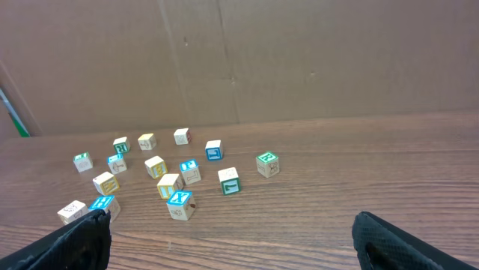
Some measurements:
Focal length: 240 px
Left or right: where is the blue H-marked wooden cube at [213, 148] relative to the jaws? left
Measure how far the pale line-marked cube at [73, 211] is from the gripper's fingertips. Use inches. about 15.2 inches
Robot, how far forward along the gripper's pointing direction is the blue-faced cube at [182, 205] from your fingertips? Use inches. about 7.9 inches
In the direction the gripper is pointing, how far off is the blue H-marked wooden cube at [213, 148]? Use inches. about 14.2 inches
